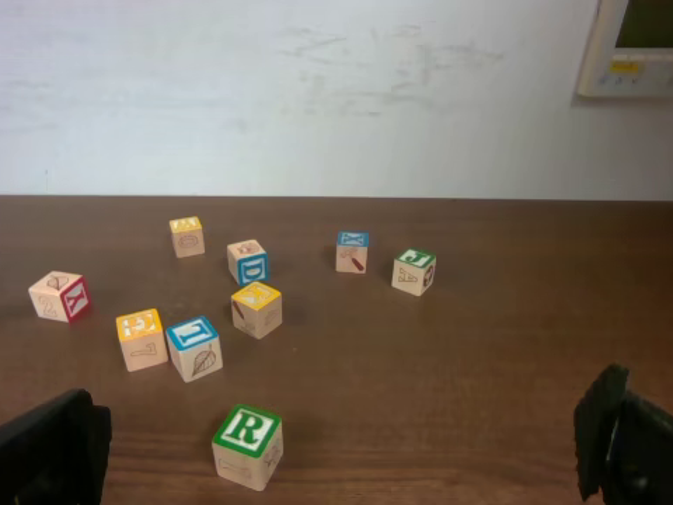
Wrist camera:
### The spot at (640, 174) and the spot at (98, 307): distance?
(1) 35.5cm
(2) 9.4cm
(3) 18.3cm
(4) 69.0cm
(4)

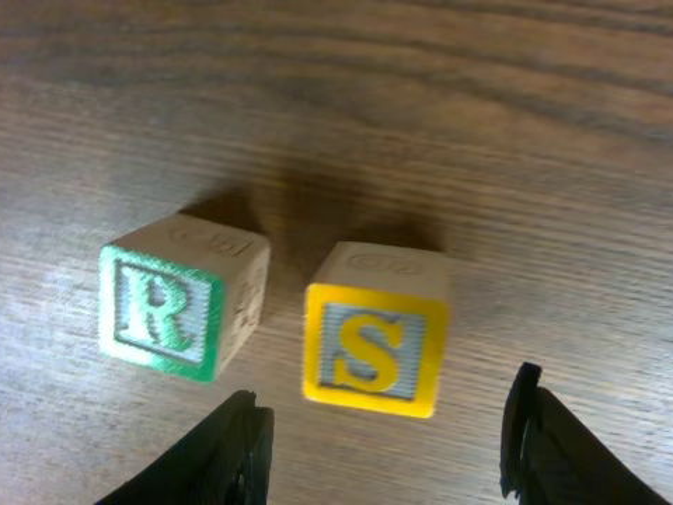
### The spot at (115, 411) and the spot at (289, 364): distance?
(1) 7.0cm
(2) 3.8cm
(1)

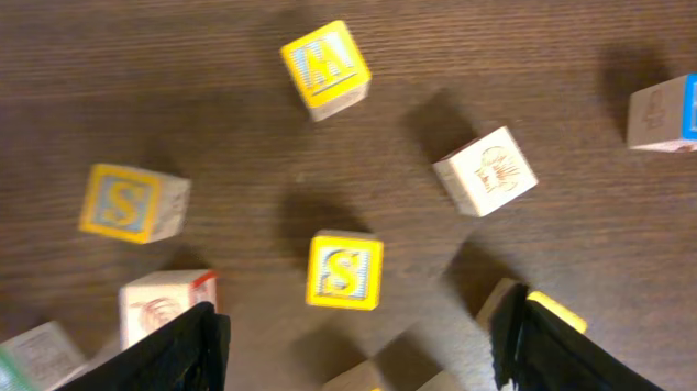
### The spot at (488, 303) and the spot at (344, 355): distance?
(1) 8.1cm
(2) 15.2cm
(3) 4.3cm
(1)

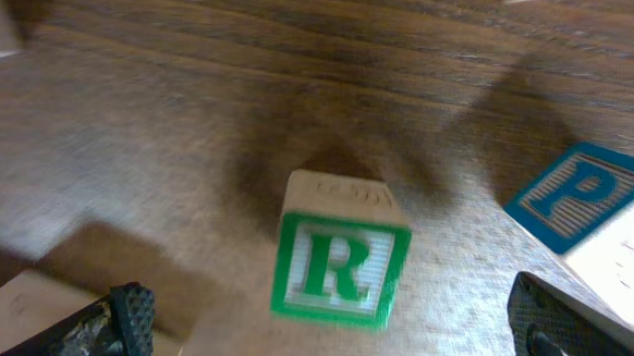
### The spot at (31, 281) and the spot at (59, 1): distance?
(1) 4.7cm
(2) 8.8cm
(2)

